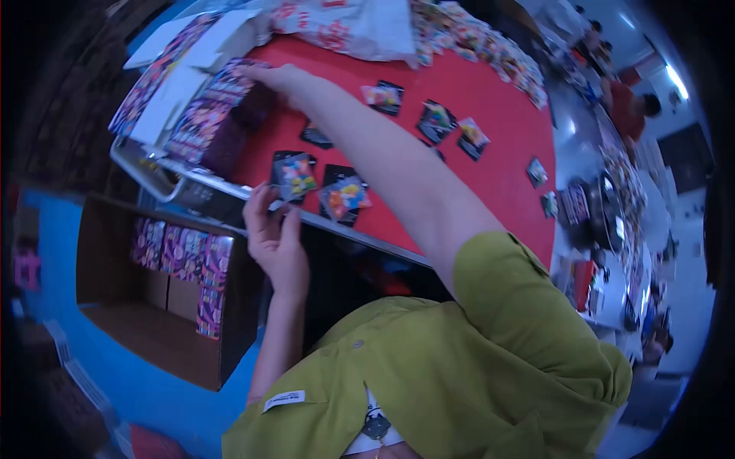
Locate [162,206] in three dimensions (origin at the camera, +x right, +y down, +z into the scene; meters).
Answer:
(-0.697, -0.080, 0.595)

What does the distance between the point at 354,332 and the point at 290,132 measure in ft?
1.093

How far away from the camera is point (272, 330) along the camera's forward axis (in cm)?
27.5

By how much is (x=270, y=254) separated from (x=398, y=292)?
0.391m

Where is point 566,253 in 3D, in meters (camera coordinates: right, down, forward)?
(0.570, 0.067, 0.473)

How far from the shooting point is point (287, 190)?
364 millimetres

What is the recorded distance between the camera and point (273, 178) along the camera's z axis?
1.182 ft

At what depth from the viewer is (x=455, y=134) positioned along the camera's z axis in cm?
43.1

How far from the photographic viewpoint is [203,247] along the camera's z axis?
24.69 inches

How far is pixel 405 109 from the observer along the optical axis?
41.9 centimetres

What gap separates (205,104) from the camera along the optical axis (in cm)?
25.6

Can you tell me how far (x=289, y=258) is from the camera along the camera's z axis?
0.255 meters

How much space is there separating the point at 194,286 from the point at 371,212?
2.074 ft

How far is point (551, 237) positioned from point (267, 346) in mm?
658

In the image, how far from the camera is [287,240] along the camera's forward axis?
258 mm

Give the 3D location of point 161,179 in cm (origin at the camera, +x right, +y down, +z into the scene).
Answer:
(-59.1, -14.7, 48.8)
